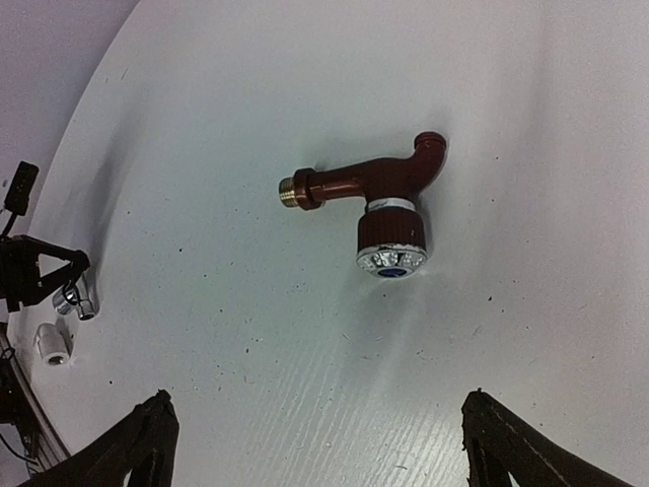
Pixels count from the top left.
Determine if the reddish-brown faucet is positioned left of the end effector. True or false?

False

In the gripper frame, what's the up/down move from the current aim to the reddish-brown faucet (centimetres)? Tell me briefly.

Go 3.0 centimetres up.

